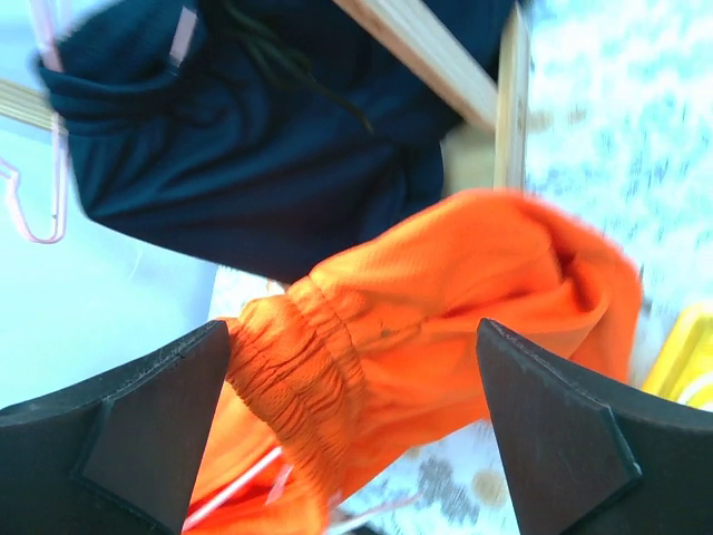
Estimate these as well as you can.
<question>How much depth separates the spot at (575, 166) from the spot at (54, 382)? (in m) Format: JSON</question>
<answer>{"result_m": 0.256}</answer>
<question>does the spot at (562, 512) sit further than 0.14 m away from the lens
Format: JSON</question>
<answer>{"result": false}</answer>
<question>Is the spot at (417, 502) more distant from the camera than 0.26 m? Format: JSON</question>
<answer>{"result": true}</answer>
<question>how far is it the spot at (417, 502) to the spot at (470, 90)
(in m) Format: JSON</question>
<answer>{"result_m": 0.464}</answer>
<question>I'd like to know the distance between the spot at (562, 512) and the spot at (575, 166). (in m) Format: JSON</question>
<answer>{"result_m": 0.451}</answer>
